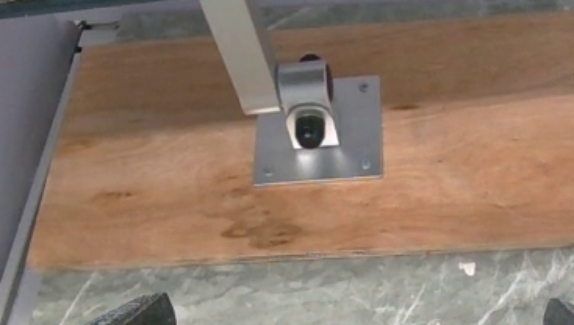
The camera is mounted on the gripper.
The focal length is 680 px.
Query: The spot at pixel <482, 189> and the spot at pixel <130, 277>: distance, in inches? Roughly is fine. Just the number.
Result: 11
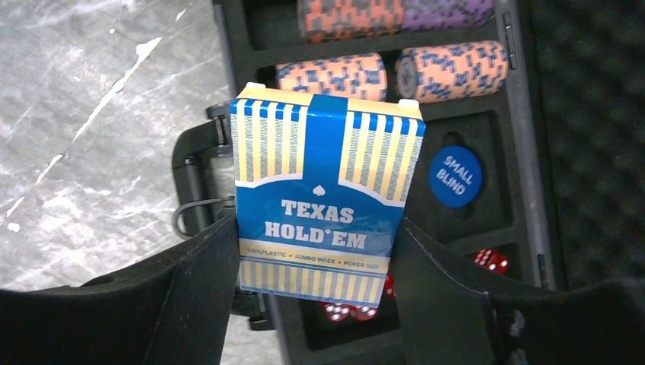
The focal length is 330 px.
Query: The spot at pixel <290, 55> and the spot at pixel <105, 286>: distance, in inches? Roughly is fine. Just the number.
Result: 7
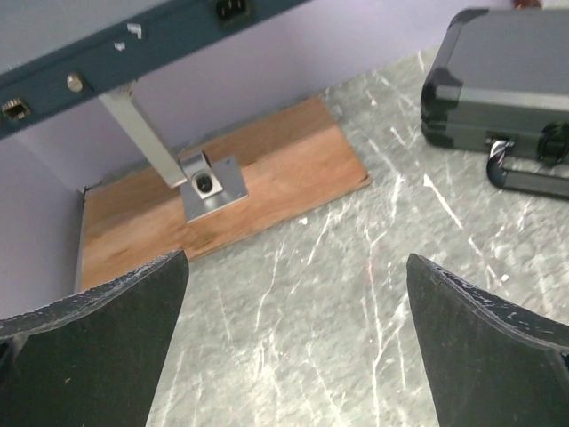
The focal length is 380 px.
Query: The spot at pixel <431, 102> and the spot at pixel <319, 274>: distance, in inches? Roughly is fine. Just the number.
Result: 10
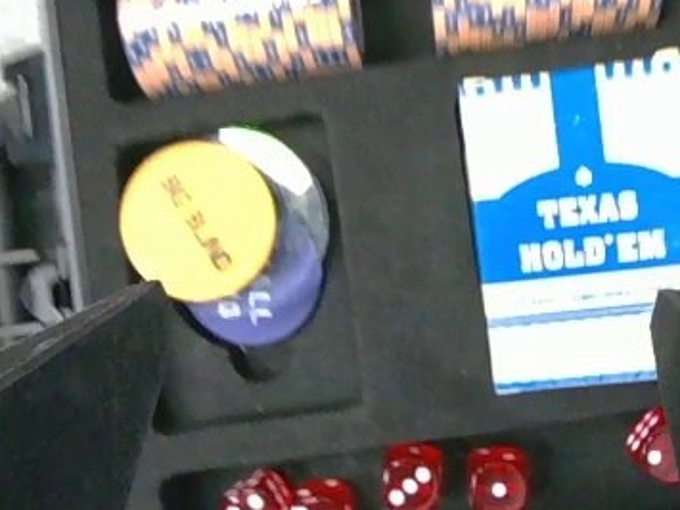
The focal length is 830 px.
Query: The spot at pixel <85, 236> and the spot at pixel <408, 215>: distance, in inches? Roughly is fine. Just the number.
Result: 4
